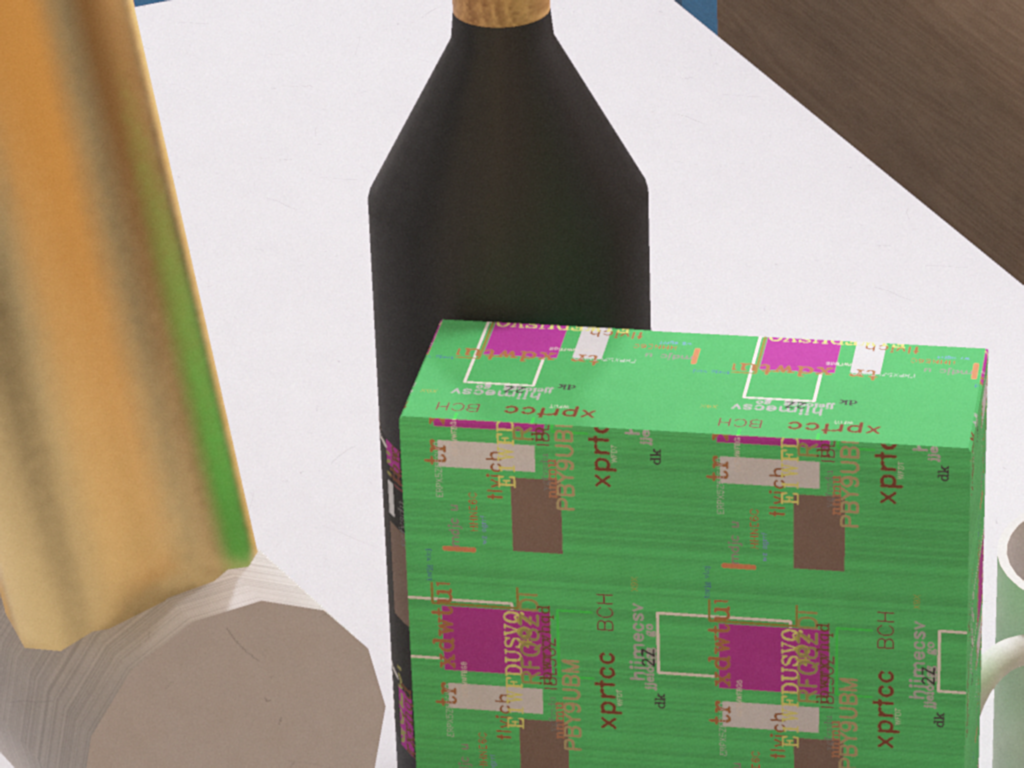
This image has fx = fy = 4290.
Input: From where this photo was taken, how far away is the spot at (735,388)?
Output: About 1.26 m.
Input: depth of the spot at (95,586)
Output: About 1.14 m.
Input: Camera distance of the spot at (737,676)?
Output: It's roughly 1.27 m from the lens.
Input: Checking: how far is the spot at (891,763) from the spot at (95,586)?
Output: They're about 0.27 m apart.
